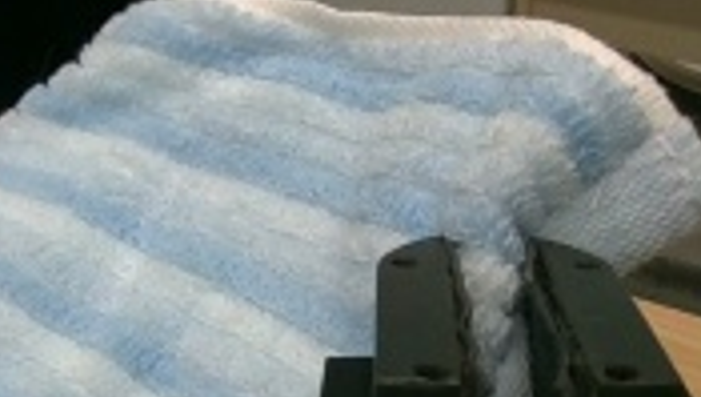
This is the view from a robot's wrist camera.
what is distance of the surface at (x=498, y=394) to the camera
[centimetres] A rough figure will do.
~9 centimetres.
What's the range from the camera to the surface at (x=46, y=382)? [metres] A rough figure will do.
~0.13 metres.
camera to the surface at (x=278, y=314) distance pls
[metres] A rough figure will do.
~0.13 metres.
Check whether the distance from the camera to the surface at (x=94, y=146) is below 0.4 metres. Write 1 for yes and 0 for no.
1
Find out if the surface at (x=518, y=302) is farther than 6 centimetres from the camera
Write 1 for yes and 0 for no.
1
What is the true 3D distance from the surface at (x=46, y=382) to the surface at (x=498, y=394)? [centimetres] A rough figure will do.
~7 centimetres.
